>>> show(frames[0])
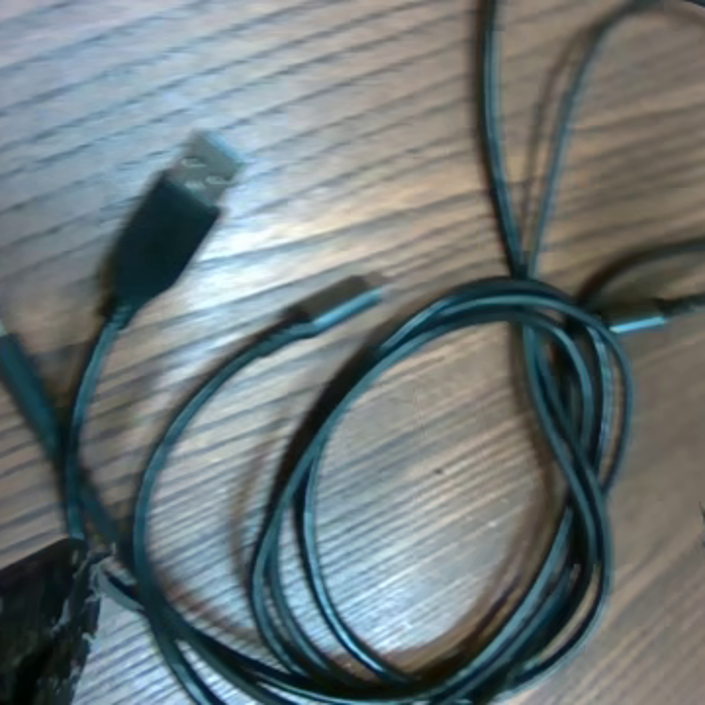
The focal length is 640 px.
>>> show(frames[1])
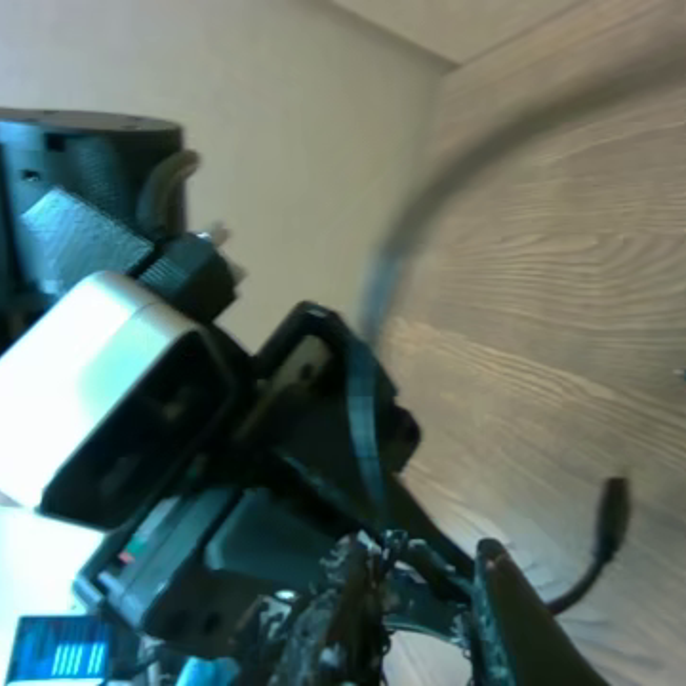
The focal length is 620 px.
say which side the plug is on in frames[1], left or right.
Right
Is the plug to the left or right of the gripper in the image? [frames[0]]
Left
